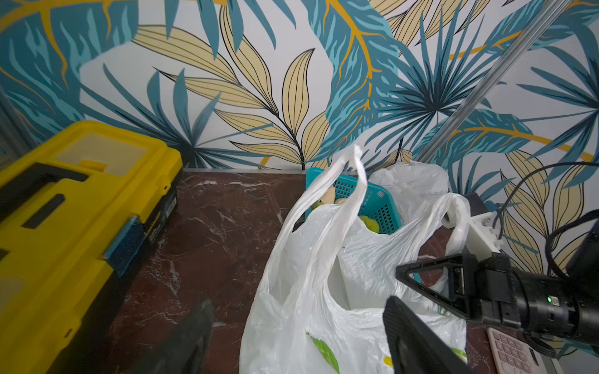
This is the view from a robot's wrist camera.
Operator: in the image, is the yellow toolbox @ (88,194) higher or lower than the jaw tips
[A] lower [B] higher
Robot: [B] higher
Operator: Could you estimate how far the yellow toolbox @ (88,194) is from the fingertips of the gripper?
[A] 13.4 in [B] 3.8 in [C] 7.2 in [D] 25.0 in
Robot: [A] 13.4 in
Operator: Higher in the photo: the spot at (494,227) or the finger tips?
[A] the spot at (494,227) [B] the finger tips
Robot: [A] the spot at (494,227)
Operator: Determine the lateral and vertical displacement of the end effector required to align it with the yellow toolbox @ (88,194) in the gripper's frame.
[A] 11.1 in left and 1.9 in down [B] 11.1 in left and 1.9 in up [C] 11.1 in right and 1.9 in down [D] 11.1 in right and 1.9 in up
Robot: [A] 11.1 in left and 1.9 in down
